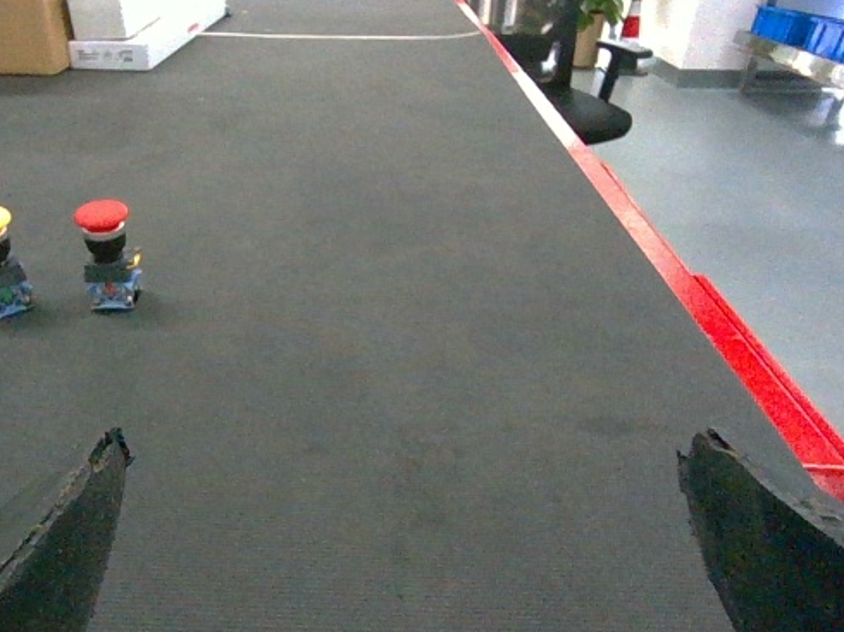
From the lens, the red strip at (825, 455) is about 16 inches away.
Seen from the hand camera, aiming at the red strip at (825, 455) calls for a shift down.
